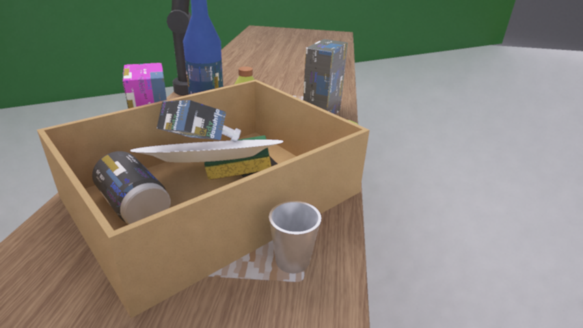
What's the camera-distance offset of the box at (325, 74) beyond the cup at (291, 243) (cm)?

about 38.0 cm

What's the camera-distance offset of the point at (323, 51) beyond the plate at (207, 153) (cm)?

about 31.0 cm

What's the camera-distance offset of the point at (319, 79) beyond the point at (353, 269) (cm)?

about 34.5 cm

What's the camera-distance offset of the point at (506, 166) beyond the point at (47, 287) (cm)?

about 168.3 cm

